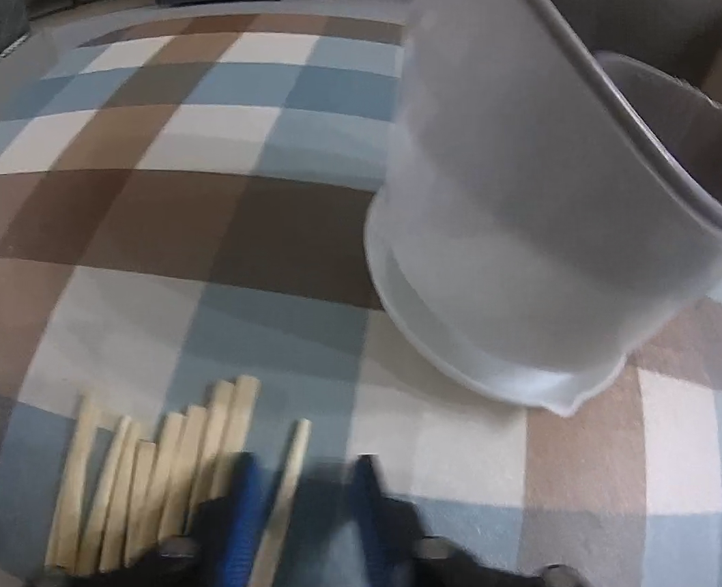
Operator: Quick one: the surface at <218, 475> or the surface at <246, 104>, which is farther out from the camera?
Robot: the surface at <246, 104>
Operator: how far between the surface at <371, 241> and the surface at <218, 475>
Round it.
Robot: about 9 centimeters
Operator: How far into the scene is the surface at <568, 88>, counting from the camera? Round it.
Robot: about 5 centimeters
